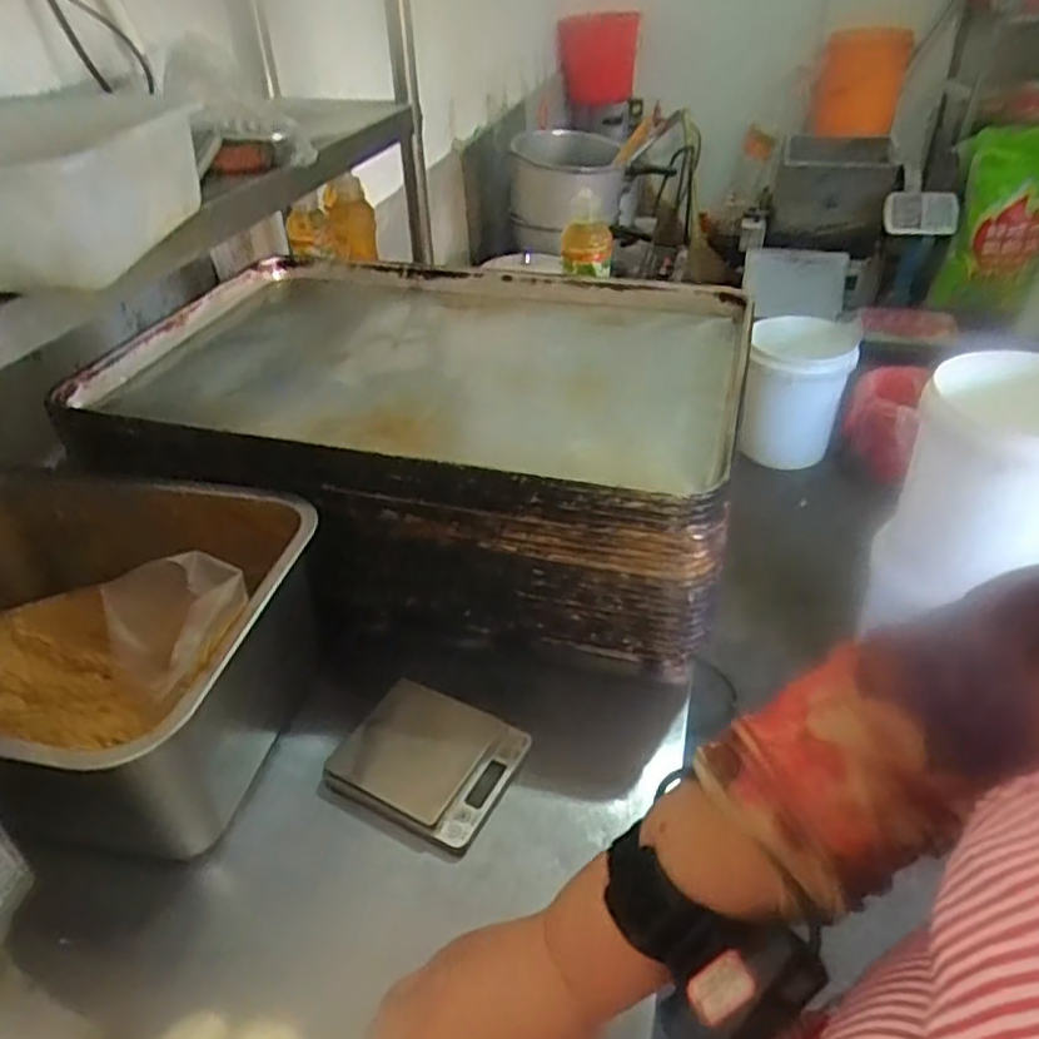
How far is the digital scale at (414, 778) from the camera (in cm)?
58.1
